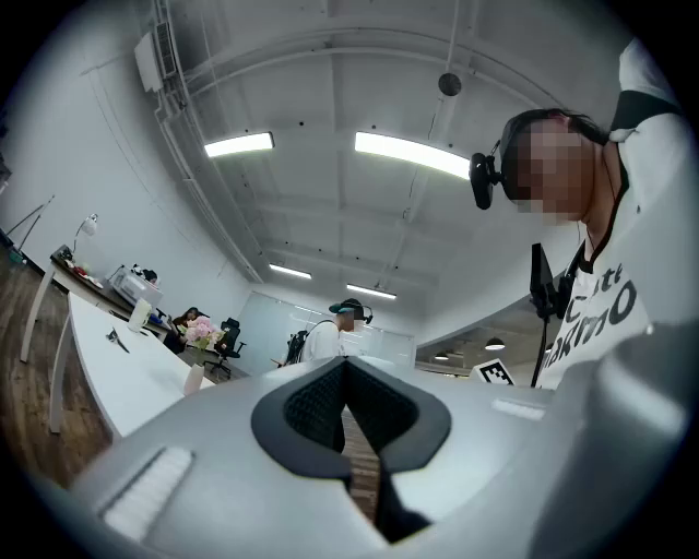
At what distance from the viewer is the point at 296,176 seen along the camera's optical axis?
8.831ft

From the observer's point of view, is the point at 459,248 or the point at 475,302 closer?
the point at 475,302

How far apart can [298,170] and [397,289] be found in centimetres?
395.9

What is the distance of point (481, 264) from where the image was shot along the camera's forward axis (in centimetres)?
243.0

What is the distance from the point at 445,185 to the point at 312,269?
4.09 m

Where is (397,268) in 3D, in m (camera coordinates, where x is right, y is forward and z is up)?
(1.310, 4.179, 0.239)

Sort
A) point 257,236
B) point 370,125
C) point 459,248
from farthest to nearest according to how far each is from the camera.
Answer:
point 257,236
point 459,248
point 370,125

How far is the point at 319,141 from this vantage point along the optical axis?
2058mm

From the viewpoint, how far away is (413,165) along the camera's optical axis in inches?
82.09

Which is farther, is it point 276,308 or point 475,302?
point 276,308

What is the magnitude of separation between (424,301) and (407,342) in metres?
1.31

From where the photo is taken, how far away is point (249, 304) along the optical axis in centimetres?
472.4

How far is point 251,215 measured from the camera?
3819mm

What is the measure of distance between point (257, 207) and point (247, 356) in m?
3.84

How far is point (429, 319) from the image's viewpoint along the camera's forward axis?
4049mm

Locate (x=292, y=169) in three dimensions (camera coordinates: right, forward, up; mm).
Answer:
(-986, 2579, 1944)

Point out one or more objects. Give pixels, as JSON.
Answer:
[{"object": "vase", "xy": [193, 378]}]

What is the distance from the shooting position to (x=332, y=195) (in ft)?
9.60
